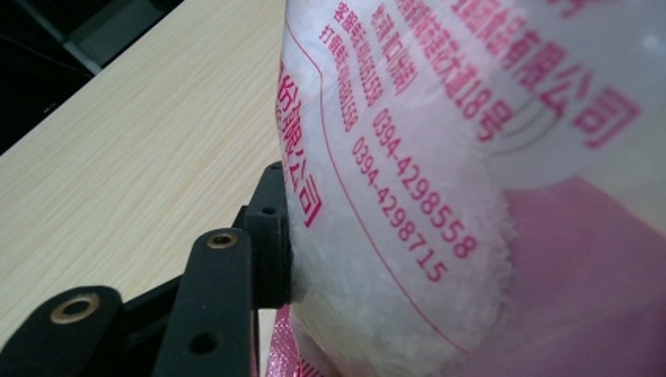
How much distance lies between the surface at (231,261) and the surface at (259,248), point to point?
1. 0.5 in 2. 1.0 in
Answer:
1.
How much distance lies between the surface at (134,62) and the surface at (140,32), point to point?
1. 52.8 in 2. 91.6 in
Answer:
1.
How much distance lies between the surface at (310,211) and the surface at (134,121), point to point?
1. 5.8 in 2. 26.8 in 3. 57.8 in 4. 12.4 in
Answer:
4.
please estimate depth for the surface at (140,32)
1. 120.9 in 2. 83.5 in 3. 57.6 in
Answer:
3.
So how far away from us is the surface at (231,261) in this picture?
1. 2.4 in 2. 1.3 in
Answer:
1.
